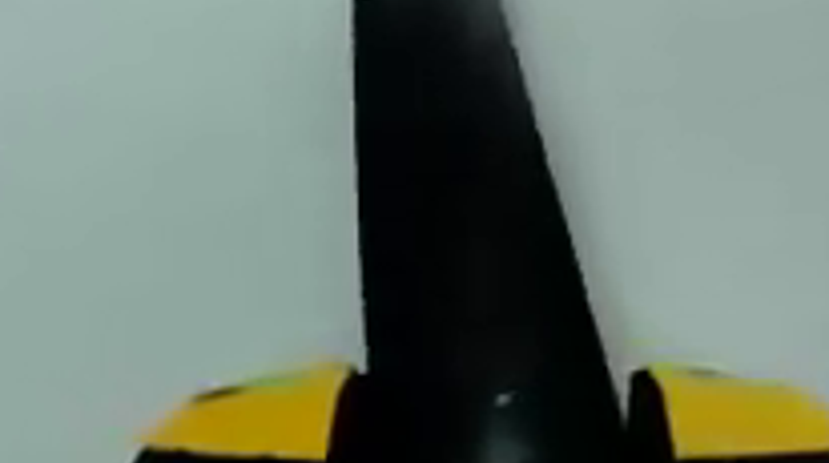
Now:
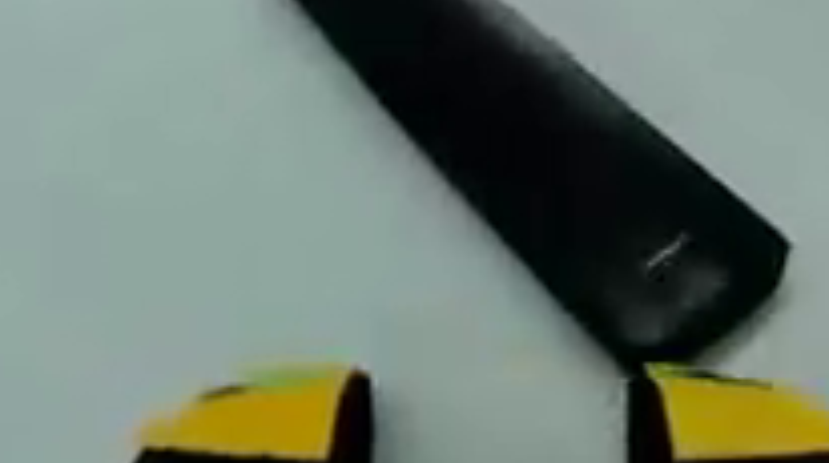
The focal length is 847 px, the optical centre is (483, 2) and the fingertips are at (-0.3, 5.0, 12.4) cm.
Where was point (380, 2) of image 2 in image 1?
[395, 41]
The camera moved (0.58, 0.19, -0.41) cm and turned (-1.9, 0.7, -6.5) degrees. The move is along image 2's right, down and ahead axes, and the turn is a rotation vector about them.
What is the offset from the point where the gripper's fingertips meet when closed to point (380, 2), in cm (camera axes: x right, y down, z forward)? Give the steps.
Match in image 1: (395, 41)
Lens distortion: small
With the camera's turn undone = (395, 41) rotated by (1.9, -0.7, 6.5) degrees = (382, 2)
Parallax in x = 382 - 380 = 2 px, too small to triangulate
Depth by eye ≈ 18.9 cm
Right of the camera = (x - centre x) · depth / focal length = (380 - 483) · 18.9 / 847 = -2.3 cm
Down from the camera = (y - centre y) · depth / focal length = (2 - 2) · 18.9 / 847 = 0.0 cm
Offset = (right, down, depth) - fingertips = (-2.3, 0.0, 18.9) - (-0.3, 5.0, 12.4) = (-2.0, -5.0, 6.5) cm
Between the fingers? no
